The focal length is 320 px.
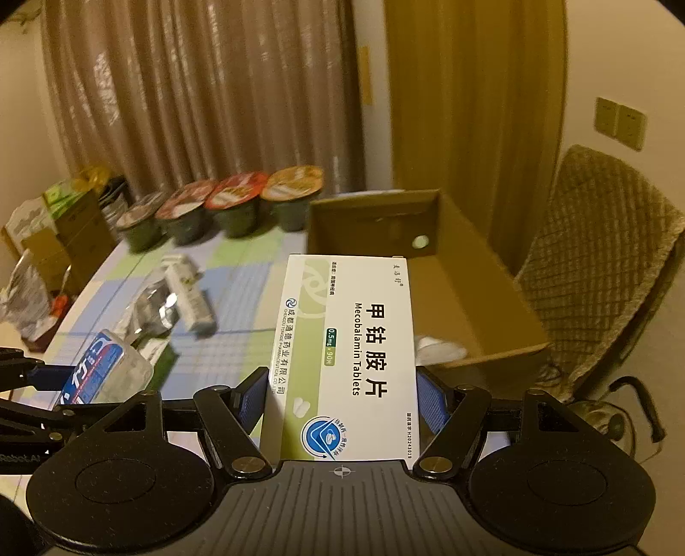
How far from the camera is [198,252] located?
2.145 ft

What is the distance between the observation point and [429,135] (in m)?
0.697

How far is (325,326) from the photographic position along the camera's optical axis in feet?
0.491

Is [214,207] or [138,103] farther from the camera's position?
[138,103]

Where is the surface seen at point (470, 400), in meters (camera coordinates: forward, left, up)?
(0.086, -0.038, -0.031)

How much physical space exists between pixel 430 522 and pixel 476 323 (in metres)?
0.401

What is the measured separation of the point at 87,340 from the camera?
470 millimetres

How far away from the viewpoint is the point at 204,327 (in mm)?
455

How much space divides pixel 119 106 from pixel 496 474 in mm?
1999

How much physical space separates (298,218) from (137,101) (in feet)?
4.607

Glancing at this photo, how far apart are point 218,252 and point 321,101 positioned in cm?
109.2

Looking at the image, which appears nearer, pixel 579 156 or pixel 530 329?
pixel 530 329

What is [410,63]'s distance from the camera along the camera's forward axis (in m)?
0.579

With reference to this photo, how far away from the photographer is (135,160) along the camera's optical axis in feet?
4.641

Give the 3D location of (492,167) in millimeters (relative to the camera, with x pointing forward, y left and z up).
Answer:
(748, -408, 350)

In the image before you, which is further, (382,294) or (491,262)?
(491,262)

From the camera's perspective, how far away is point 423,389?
0.123 m

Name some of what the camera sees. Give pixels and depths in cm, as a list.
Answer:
- open cardboard box (467,291): 42.7 cm
- white tablet box (347,355): 14.1 cm
